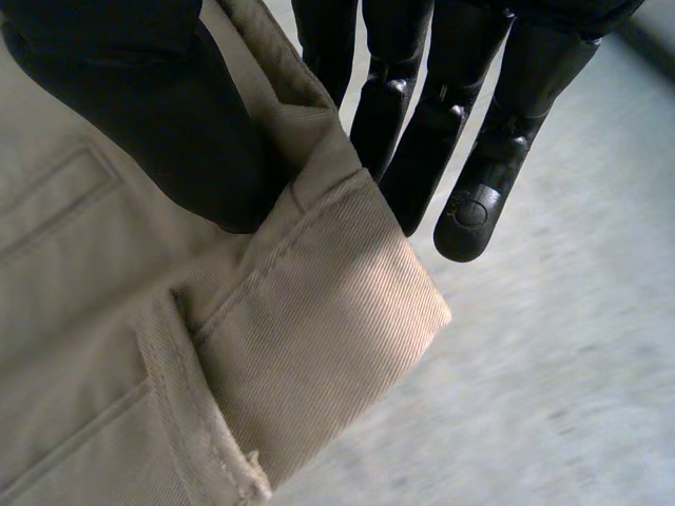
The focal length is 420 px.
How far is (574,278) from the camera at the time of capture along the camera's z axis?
0.697m

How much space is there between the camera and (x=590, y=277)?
0.699m
